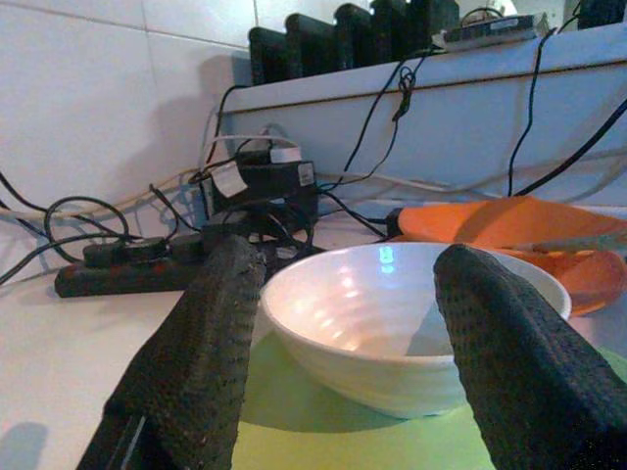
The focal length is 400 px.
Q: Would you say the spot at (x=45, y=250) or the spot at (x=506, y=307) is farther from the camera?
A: The spot at (x=45, y=250).
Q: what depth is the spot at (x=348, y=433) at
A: 20.9 centimetres.
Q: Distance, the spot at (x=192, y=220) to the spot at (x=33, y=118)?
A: 27.9 centimetres.
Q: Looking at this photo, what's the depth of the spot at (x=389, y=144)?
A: 60.1 centimetres.
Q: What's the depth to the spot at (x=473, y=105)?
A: 51.9 centimetres.
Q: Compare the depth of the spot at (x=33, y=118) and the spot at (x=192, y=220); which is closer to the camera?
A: The spot at (x=33, y=118).
